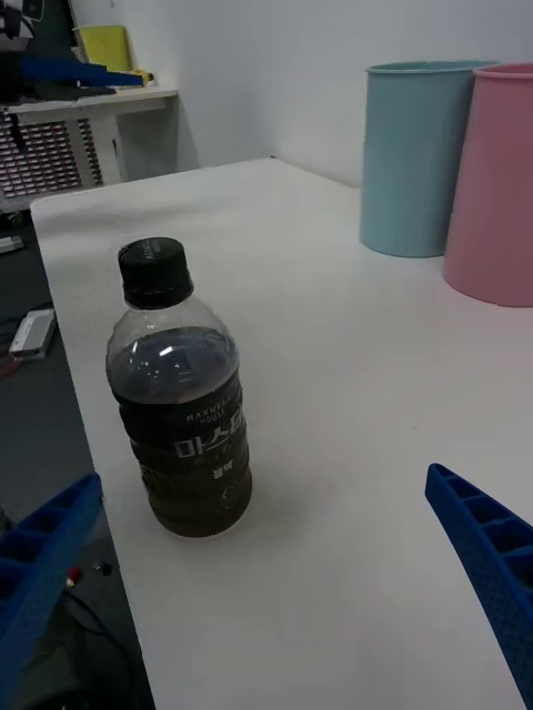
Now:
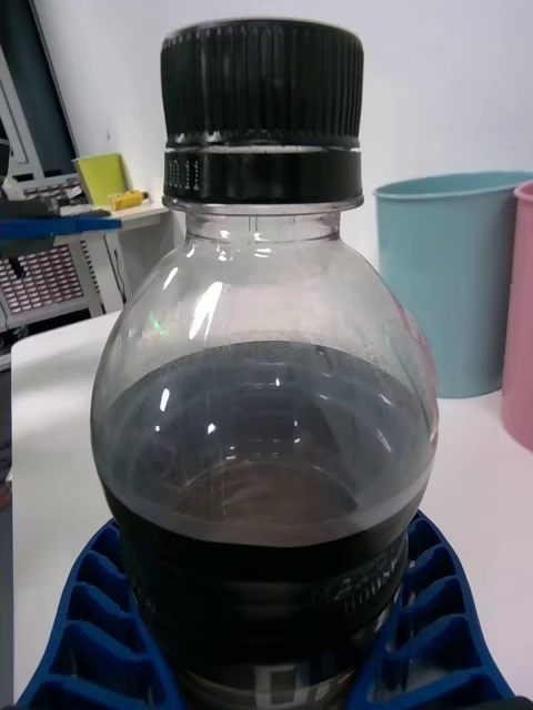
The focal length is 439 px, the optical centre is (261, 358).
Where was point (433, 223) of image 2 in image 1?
[407, 98]
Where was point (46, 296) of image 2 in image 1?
[40, 183]
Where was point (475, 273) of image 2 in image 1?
[436, 146]
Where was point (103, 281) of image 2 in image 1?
[105, 163]
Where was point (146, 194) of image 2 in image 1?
[151, 75]
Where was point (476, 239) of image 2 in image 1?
[440, 114]
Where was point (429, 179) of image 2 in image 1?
[416, 65]
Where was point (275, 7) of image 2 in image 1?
out of view
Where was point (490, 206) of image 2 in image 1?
[454, 85]
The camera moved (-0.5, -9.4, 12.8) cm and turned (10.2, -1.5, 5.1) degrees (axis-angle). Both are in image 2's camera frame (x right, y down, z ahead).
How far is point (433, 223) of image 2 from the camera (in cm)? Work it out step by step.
Same point in image 1: (407, 98)
Lens distortion: small
Corrected for the turn = (407, 98) rotated by (-10.2, 1.5, -5.1) degrees = (388, 182)
Shift in x = 388 - 433 = -45 px
Pixels from centre = 388 - 261 = 127 px
Depth = (focal length * move right - pixels from centre * move ahead) / shift = (439 * (-0.5) - 127 * 12.8) / (-45) = (-219.5 - 1625.6) / (-45) = -1845.1 / (-45) = 41.0 cm
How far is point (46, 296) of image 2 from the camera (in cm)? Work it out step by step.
Same point in image 1: (40, 183)
Lens distortion: small
Corrected for the turn = (40, 183) rotated by (-10.2, 1.5, -5.1) degrees = (54, 288)
Shift in x = 54 - 46 = 8 px, too small to triangulate
Depth by eye ~ 313.5 cm
